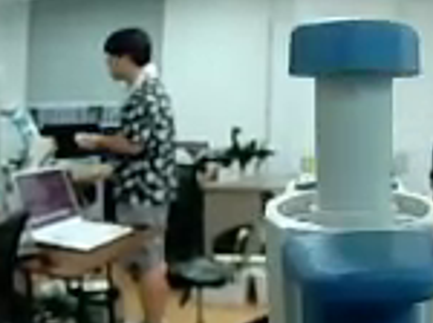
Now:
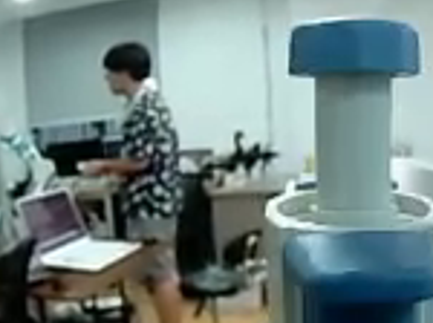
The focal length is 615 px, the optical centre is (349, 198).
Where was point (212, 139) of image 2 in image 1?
[208, 133]
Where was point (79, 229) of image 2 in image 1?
[71, 208]
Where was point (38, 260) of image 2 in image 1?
[29, 235]
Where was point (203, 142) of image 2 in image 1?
[200, 135]
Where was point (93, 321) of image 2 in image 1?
[78, 303]
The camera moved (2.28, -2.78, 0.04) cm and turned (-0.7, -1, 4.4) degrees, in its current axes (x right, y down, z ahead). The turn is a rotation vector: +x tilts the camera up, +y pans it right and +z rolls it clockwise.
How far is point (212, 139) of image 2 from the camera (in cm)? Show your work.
Match in image 1: (208, 133)
Lens distortion: small
Corrected for the turn = (208, 133) rotated by (0.7, 1, -4.4) degrees = (214, 136)
Disparity in y = 136 − 139 = -3 px, too small to triangulate
Depth ≈ 549.0 cm
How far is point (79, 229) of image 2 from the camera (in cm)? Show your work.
Match in image 1: (71, 208)
Lens distortion: too large to triangulate
Depth ≈ 230.1 cm
